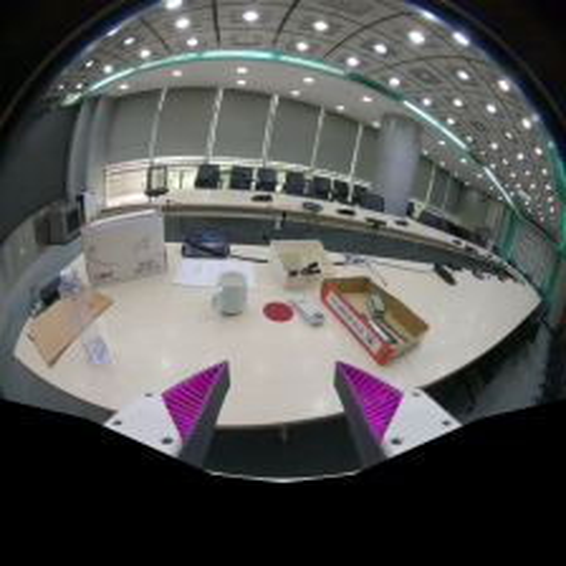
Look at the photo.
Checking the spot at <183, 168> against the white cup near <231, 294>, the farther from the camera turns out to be the spot at <183, 168>.
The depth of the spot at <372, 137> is 5.36 m.
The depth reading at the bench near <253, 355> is 0.50 m.
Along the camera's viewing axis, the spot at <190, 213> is 1.79 m out.
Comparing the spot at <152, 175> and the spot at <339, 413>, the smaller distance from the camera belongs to the spot at <339, 413>.
